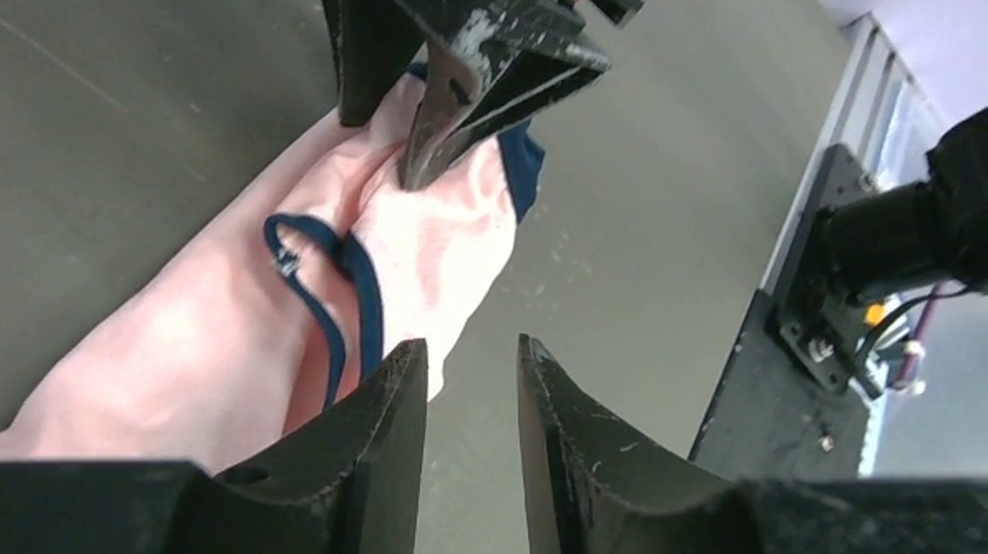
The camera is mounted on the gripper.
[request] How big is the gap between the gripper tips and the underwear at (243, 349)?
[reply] 0.080 m
